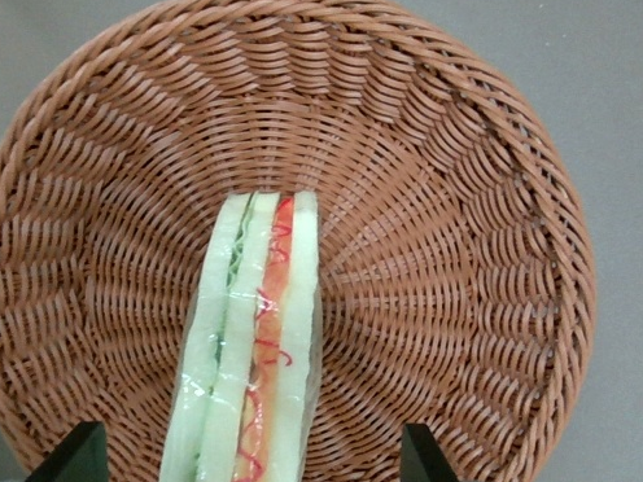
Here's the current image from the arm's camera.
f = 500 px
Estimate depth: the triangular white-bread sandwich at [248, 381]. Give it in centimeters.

approximately 18.6 centimeters

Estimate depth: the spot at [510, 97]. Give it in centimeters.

approximately 21.8 centimeters

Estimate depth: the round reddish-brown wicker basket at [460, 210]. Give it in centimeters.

approximately 27.0 centimeters

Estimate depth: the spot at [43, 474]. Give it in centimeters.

approximately 11.1 centimeters

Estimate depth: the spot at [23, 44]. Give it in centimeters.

approximately 27.2 centimeters

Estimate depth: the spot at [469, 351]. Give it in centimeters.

approximately 27.5 centimeters

